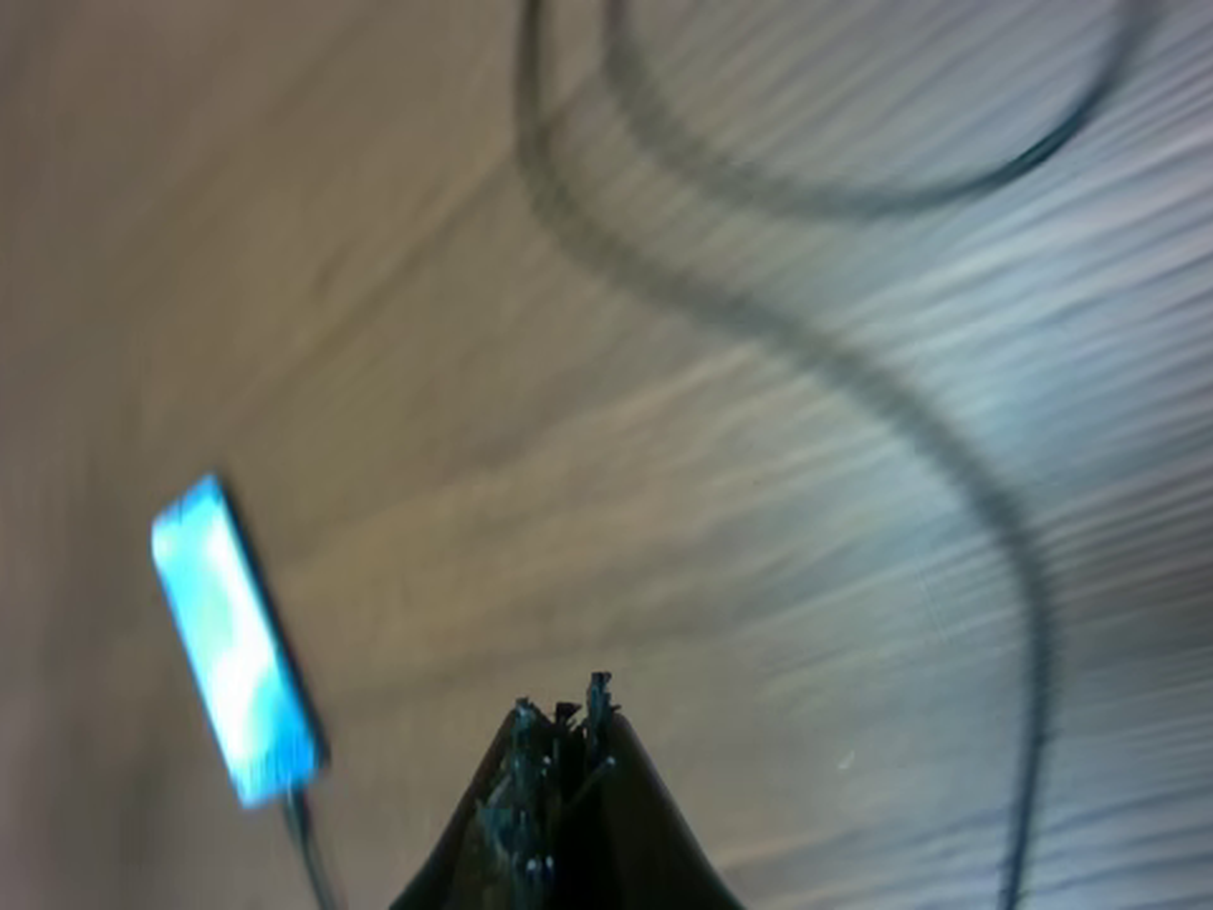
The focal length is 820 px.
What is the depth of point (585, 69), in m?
0.308
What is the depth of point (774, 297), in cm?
27.5
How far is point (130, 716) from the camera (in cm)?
49.9
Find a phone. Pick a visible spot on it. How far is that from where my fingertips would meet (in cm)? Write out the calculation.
Where the fingertips would meet: at (583, 752), depth: about 9.5 cm
Phone: at (264, 719), depth: about 41.7 cm
Forward = object depth - fingertip depth = 41.7 - 9.5 = 32.2 cm
Right of the fingertips: about -16.3 cm
Down from the fingertips: about 10.2 cm
Straight-line distance = sqrt(forward^2 + right^2 + down^2) = sqrt(32.2^2 + (-16.3)^2 + 10.2^2) = 37.5 cm
